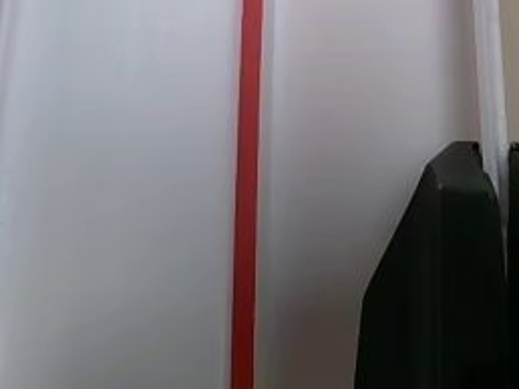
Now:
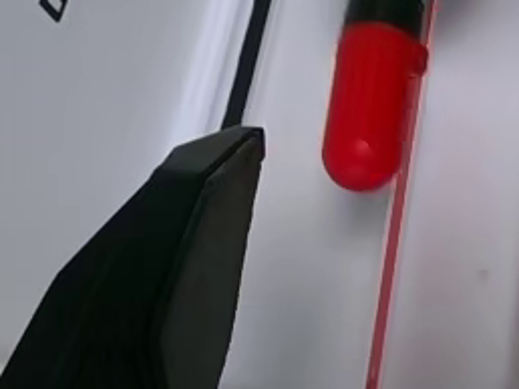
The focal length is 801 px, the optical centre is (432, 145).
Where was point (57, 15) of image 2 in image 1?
out of view
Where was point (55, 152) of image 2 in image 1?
out of view
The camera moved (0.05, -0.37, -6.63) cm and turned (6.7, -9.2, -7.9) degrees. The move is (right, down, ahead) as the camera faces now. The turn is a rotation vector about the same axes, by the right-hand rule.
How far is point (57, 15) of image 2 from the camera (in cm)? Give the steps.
Match in image 1: out of view, so can't triangulate
Depth by eye ~ 17.5 cm
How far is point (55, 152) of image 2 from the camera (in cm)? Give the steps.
Match in image 1: out of view, so can't triangulate
Depth by eye ~ 17.1 cm
